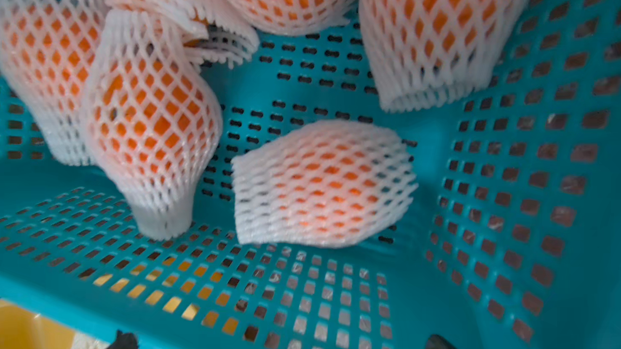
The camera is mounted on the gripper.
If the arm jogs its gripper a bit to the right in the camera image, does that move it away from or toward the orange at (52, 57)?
away from
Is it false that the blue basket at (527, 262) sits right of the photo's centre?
no
